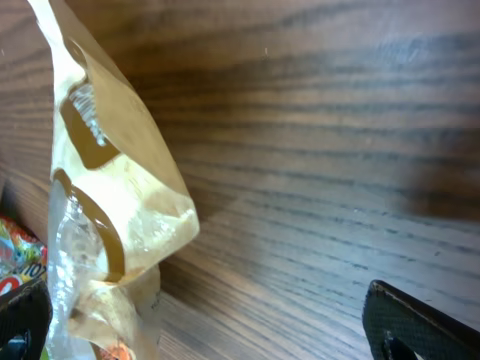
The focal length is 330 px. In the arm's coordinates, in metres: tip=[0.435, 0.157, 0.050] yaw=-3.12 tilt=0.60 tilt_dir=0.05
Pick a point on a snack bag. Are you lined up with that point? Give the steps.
Snack bag: pixel (122, 221)
Spot straight below the gripper: (281, 212)
Gap right in the image ≈ -0.035 m
Gap up in the image ≈ 0.012 m, after correcting for the viewing angle (in raw pixels, the point is below the landing spot)
Image right, in the arm's axes = (cos(yaw), sin(yaw)) = (cos(-3.12), sin(-3.12)) = (-1.000, -0.022)
Image up, in the arm's axes = (-sin(yaw), cos(yaw)) = (0.022, -1.000)
Move = gap right × image right + gap up × image up = -0.035 × (-1.000, -0.022) + 0.012 × (0.022, -1.000) = (0.035, -0.011) m
Target = tip + move = (0.435, 0.157) + (0.035, -0.011) = (0.470, 0.146) m
Distance to move = √(0.035² + (-0.011)²) = 0.037 m
Lined up (within 0.02 m)? 0.037 ≥ 0.02, so no
